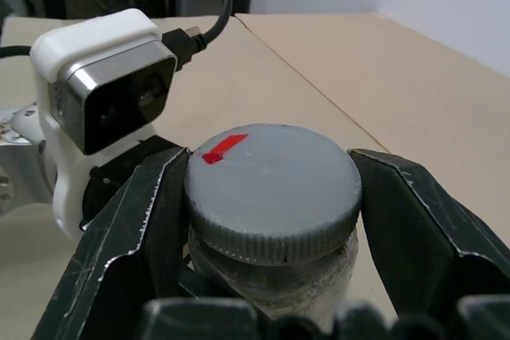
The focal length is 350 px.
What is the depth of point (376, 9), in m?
0.81
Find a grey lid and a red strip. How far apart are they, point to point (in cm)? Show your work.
Grey lid: at (275, 199), depth ~ 8.4 cm
Red strip: at (214, 157), depth ~ 9.9 cm
Gap across the image ~ 1.8 cm
Depth gap = 9.9 - 8.4 = 1.5 cm
Distance = sqrt(gap across the image**2 + depth gap**2) = sqrt(1.8**2 + 1.5**2) = 2.3 cm
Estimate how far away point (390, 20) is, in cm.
80.3
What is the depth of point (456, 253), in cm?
5.9
